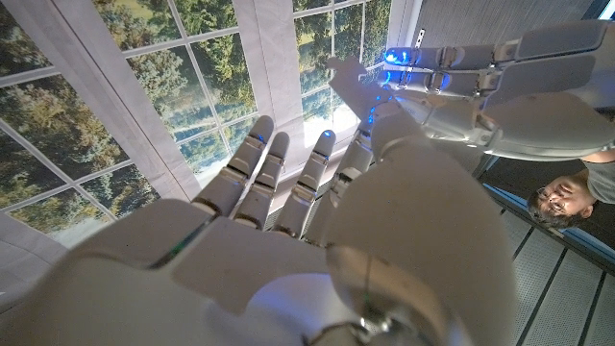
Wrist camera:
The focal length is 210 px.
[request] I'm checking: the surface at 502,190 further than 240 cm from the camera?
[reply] no
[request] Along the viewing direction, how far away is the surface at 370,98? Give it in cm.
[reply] About 13.1 cm from the camera.
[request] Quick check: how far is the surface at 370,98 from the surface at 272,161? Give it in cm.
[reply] The distance is about 7.1 cm.
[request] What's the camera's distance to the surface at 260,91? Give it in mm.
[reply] Depth: 590 mm.
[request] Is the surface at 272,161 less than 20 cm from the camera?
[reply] yes
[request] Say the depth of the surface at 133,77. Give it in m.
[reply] About 0.425 m.
